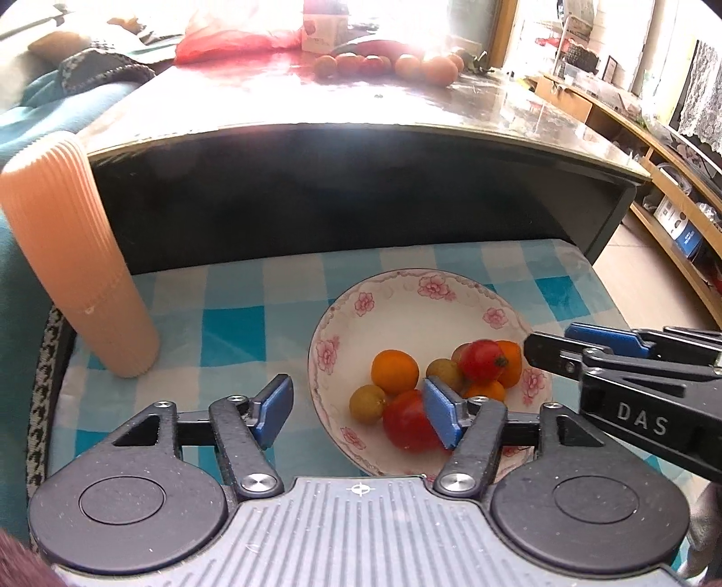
Please check if the red fruit @ x=482, y=361's width goes beyond 5 centimetres. Return a boolean. -> False
Quick check: width of the small brown-green round fruit @ x=367, y=404? A rough figure will do. Write numbers in words. -> Two centimetres.
Which is at less depth: the plate or the small brown-green round fruit @ x=367, y=404? -> The small brown-green round fruit.
Tell me the distance from the viewpoint to the red fruit @ x=482, y=361. A rough figure will do. Write numbers in words. -> Twenty-one centimetres.
Compute the depth of the blue-checked cloth @ x=234, y=324 in camera coordinates. A rough figure will do. Write numbers in words. -> Twenty-seven centimetres.
